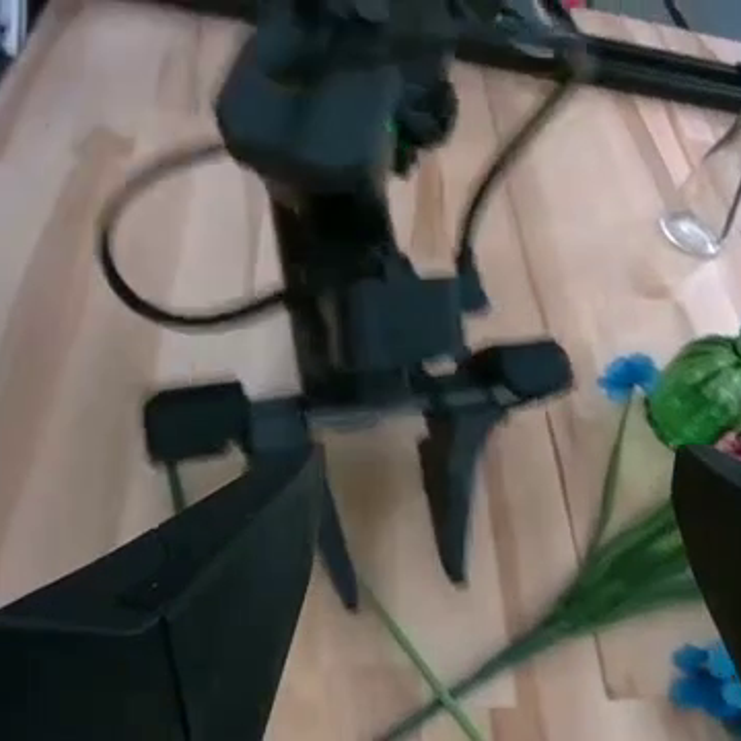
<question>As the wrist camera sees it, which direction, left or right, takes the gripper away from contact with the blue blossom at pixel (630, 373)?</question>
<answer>left</answer>
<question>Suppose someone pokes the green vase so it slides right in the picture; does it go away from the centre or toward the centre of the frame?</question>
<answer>away from the centre</answer>
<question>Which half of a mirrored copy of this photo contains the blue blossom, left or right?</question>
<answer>left</answer>
